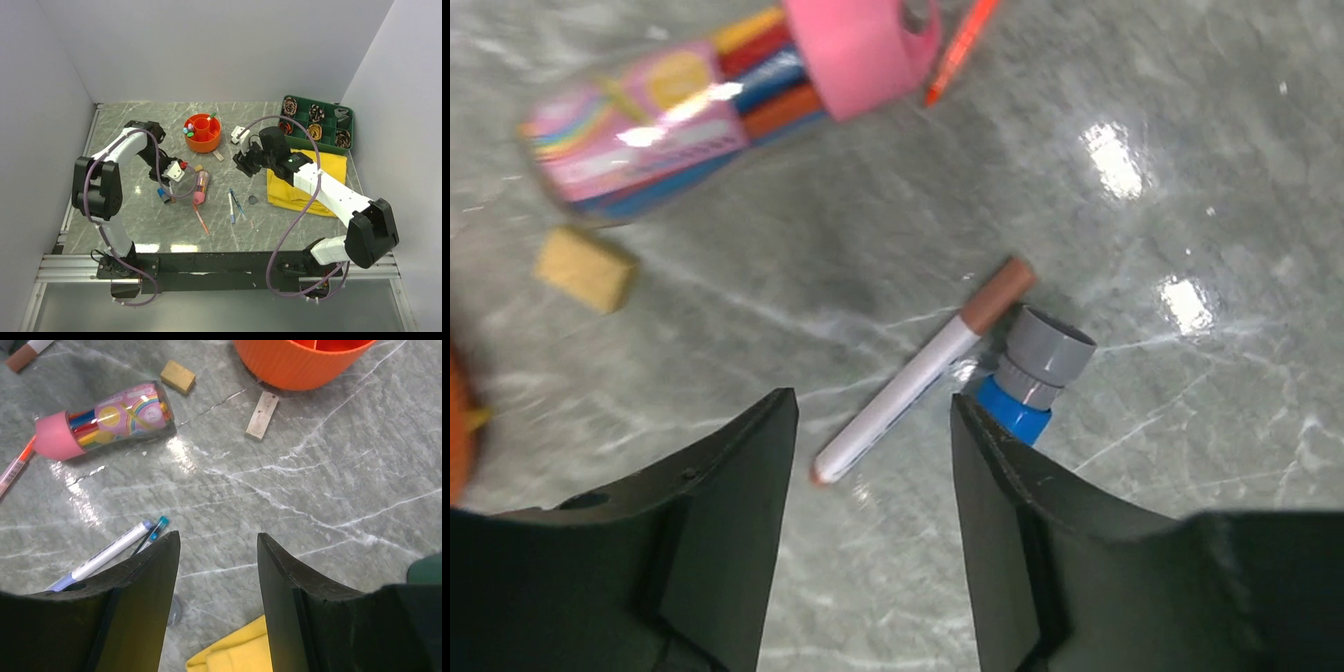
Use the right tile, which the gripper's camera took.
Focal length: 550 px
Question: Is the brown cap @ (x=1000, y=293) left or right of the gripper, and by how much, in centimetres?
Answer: 4.3 cm to the right or so.

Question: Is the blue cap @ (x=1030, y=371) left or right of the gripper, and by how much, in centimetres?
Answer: 5.2 cm to the right or so.

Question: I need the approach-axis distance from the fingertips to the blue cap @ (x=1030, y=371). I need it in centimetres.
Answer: Approximately 3.1 cm.

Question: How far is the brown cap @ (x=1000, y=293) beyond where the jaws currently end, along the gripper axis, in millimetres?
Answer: Roughly 60 mm.

